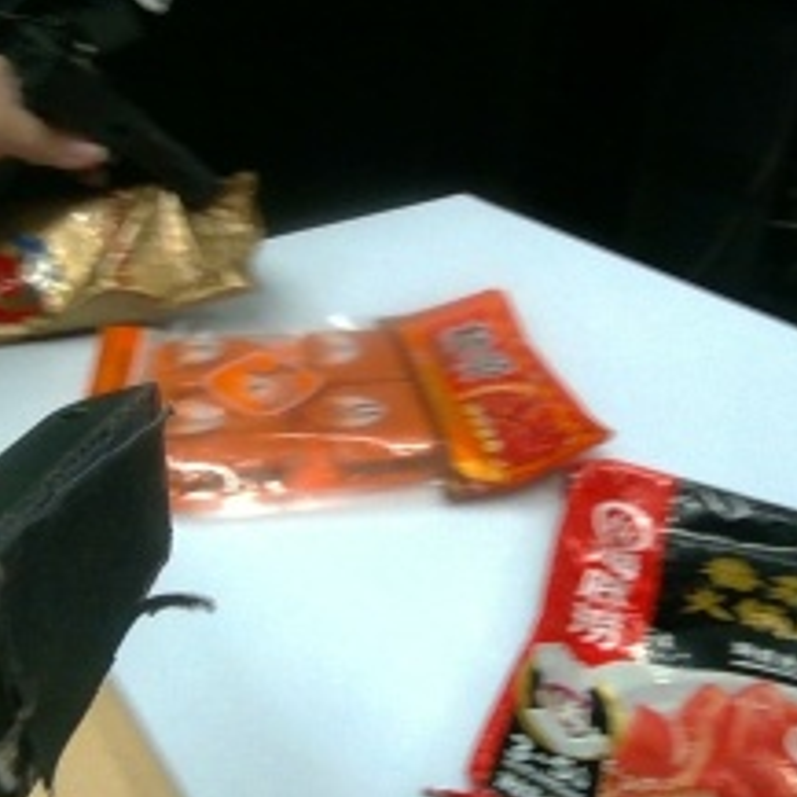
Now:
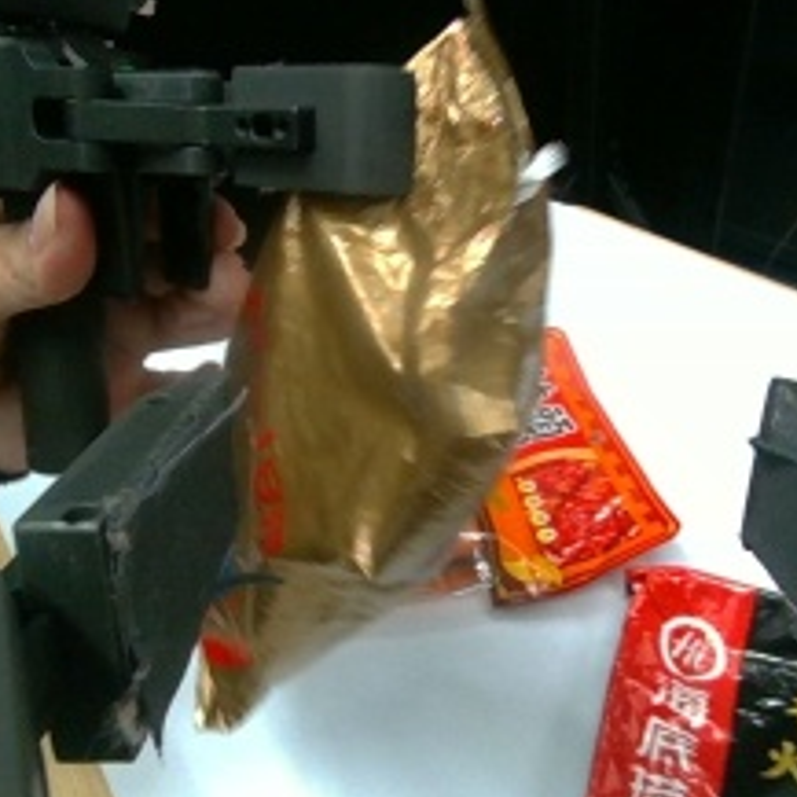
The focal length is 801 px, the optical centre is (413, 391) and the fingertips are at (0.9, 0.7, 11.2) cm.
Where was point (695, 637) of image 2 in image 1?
[625, 517]
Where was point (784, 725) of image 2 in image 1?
[699, 578]
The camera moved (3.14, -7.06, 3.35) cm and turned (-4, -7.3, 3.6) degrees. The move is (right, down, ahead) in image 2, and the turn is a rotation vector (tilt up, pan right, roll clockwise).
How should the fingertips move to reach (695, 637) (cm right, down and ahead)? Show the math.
Same point in image 1: (625, 517)
Lens distortion: small
Corrected for the turn = (625, 517) rotated by (4, 7.3, -3.6) degrees = (743, 447)
Disparity in y = 447 − 637 = -190 px
Pixels from centre = 447 − 391 = 56 px
Depth = (focal length × move down − pixels from centre × move ahead) ÷ disparity = (801 × (-7.06) − 56 × 3.35) ÷ (-190) = (-5655.06 − 187.6) ÷ (-190) = -5842.66 ÷ (-190) = 30.8 cm
Right of the camera = (x − centre x) × depth ÷ focal length = (695 − 413) × 30.8 ÷ 801 = 10.8 cm
Down from the camera = (y − centre y) × depth ÷ focal length = (637 − 391) × 30.8 ÷ 801 = 9.5 cm
Offset = (right, down, depth) − fingertips = (10.8, 9.5, 30.8) − (0.9, 0.7, 11.2) = (9.9, 8.8, 19.6) cm
Between the fingers? no
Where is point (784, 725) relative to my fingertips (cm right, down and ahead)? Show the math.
Same point in image 1: (699, 578)
Lens distortion: small
Corrected for the turn = (699, 578) rotated by (4, 7.3, -3.6) degrees = (826, 506)
Disparity in y = 506 − 725 = -219 px
Pixels from centre = 506 − 391 = 115 px
Depth = (focal length × move down − pixels from centre × move ahead) ÷ disparity = (801 × (-7.06) − 115 × 3.35) ÷ (-219) = (-5655.06 − 385.25) ÷ (-219) = -6040.31 ÷ (-219) = 27.6 cm
Right of the camera = (x − centre x) × depth ÷ focal length = (784 − 413) × 27.6 ÷ 801 = 12.8 cm
Down from the camera = (y − centre y) × depth ÷ focal length = (725 − 391) × 27.6 ÷ 801 = 11.5 cm
Offset = (right, down, depth) − fingertips = (12.8, 11.5, 27.6) − (0.9, 0.7, 11.2) = (11.9, 10.8, 16.4) cm
Between the fingers? no
